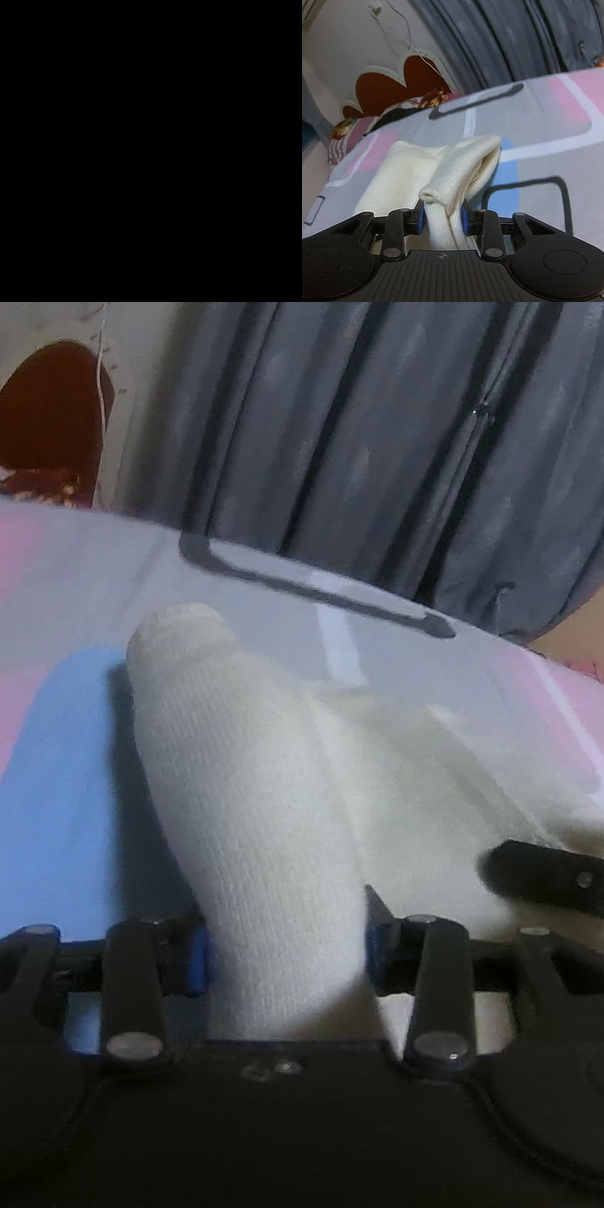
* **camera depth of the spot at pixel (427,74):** 120.9cm.
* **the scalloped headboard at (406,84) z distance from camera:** 129.9cm.
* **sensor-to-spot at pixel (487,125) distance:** 29.7cm.
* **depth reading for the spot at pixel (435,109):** 44.1cm.
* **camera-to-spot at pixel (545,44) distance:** 83.9cm.
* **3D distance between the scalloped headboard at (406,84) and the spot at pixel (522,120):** 125.0cm.
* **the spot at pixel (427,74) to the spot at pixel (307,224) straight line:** 120.6cm.
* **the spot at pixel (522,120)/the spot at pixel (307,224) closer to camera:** The spot at pixel (522,120).
